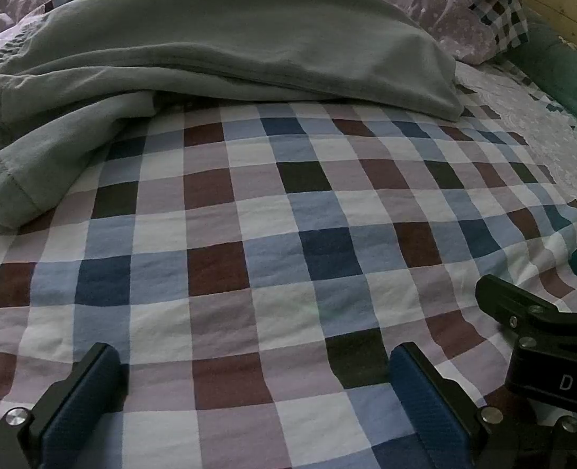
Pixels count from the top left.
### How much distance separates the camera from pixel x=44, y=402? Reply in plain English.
Pixel x=44, y=402 sits about 6.7 cm away.

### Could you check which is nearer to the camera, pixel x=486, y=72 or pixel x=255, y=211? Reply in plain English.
Pretty sure it's pixel x=255, y=211.

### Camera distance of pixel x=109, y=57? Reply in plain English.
Roughly 15.9 cm.

